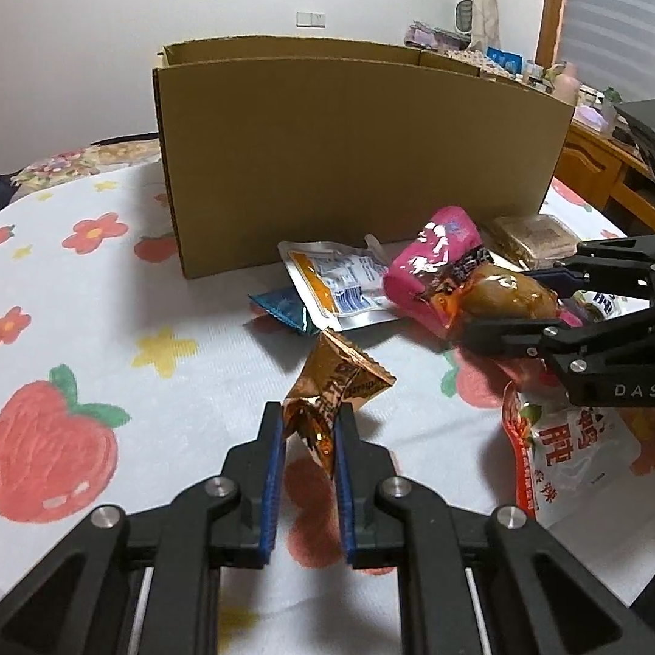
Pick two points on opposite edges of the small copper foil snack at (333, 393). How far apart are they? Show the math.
Actual size ≈ 3.8 cm
Opposite edges: (303, 439), (362, 351)
Apparent size = √((362 - 303)² + (439 - 351)²) = 106 px
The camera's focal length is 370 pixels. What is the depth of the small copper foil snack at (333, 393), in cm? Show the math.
Distance = focal length · actual size / apparent size = 370 · 3.8 / 106 = 13.3 cm
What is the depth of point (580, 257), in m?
0.18
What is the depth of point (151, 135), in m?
1.17
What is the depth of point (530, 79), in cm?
136.2
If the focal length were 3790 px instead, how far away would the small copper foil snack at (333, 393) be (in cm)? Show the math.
Distance = focal length · actual size / apparent size = 3790 · 3.8 / 106 = 135.9 cm
